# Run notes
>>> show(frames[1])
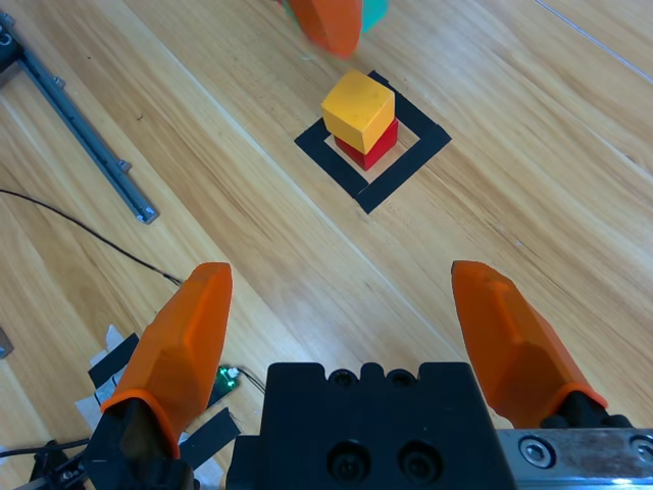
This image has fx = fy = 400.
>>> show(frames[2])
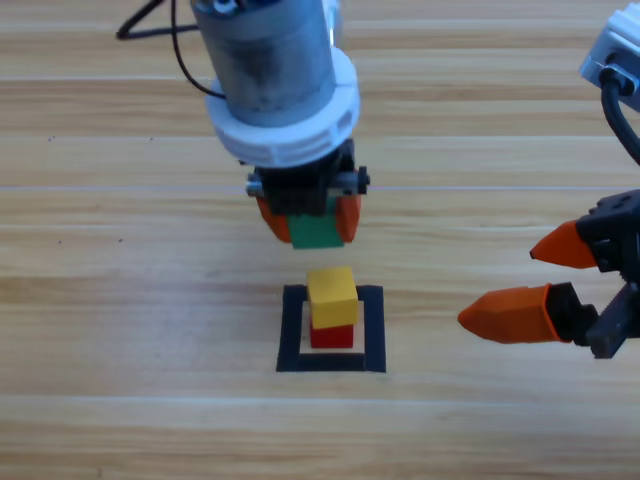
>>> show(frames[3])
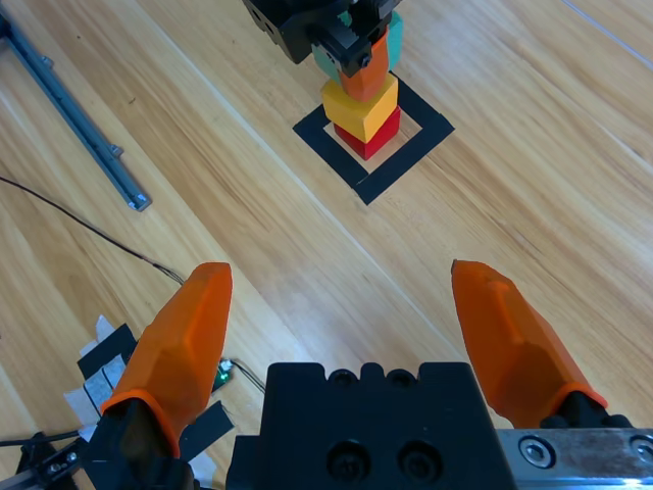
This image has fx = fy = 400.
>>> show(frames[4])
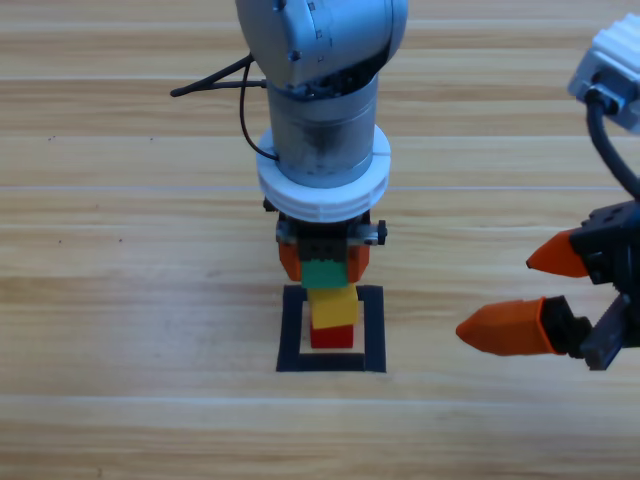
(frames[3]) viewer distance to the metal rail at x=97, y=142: 0.374 m
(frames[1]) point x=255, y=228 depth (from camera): 0.367 m
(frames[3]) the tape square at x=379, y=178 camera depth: 0.348 m
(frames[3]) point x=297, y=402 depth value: 0.077 m
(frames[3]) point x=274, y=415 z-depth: 0.075 m
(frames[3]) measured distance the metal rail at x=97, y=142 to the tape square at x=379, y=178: 0.266 m
